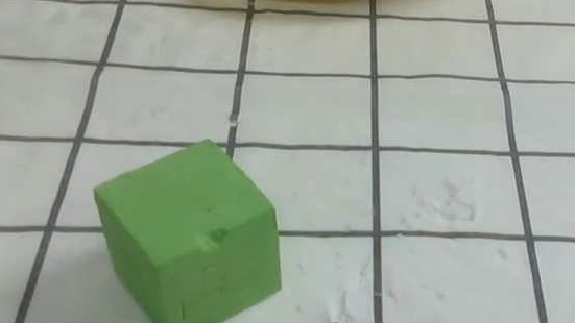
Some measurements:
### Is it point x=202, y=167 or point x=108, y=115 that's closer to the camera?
Point x=202, y=167.

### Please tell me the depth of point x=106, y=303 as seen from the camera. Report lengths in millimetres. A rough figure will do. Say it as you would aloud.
Two hundred seventy-one millimetres.

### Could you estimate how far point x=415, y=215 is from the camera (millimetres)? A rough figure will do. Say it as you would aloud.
Two hundred ninety-three millimetres.

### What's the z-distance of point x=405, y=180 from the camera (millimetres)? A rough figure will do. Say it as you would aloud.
Three hundred five millimetres.

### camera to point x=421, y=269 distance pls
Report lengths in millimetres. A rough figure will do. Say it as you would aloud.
Two hundred seventy-seven millimetres.

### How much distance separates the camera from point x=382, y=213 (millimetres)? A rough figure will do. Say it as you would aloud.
Two hundred ninety-five millimetres.

